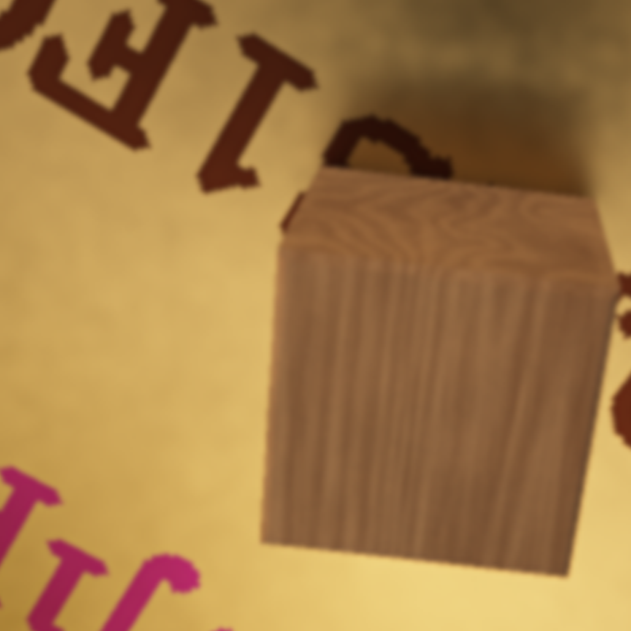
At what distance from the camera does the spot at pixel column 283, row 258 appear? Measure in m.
Approximately 0.139 m.
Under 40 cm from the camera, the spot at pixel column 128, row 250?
yes
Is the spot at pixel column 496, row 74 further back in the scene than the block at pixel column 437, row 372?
yes
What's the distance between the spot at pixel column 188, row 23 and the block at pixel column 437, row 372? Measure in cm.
Just about 6.3 cm.
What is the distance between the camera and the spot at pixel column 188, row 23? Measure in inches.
Close to 6.7 in.
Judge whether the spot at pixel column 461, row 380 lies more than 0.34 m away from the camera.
no
